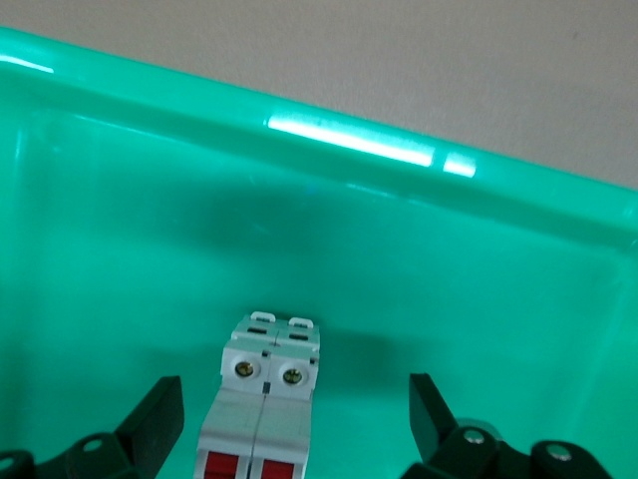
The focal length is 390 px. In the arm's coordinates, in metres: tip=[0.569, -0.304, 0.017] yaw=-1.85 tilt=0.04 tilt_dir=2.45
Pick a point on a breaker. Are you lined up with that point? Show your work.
Breaker: at (261, 404)
Spot straight below the gripper: (296, 381)
Offset right in the picture ≈ -0.010 m
Offset up in the picture ≈ 0.005 m, after correcting for the viewing angle (in raw pixels, the point is below the landing spot)
Picture right, in the arm's axes = (cos(yaw), sin(yaw)) = (cos(-1.85), sin(-1.85)) = (-0.276, -0.961)
Picture up, in the arm's axes = (-sin(yaw), cos(yaw)) = (0.961, -0.276)
Move = offset right · picture right + offset up · picture up = -0.010 · (-0.276, -0.961) + 0.005 · (0.961, -0.276) = (0.008, 0.008) m
Goal = tip + move = (0.569, -0.304) + (0.008, 0.008) = (0.577, -0.296) m
Length of the move = √(0.008² + 0.008²) = 0.011 m
Lined up (within 0.02 m)? 0.011 < 0.02, so yes
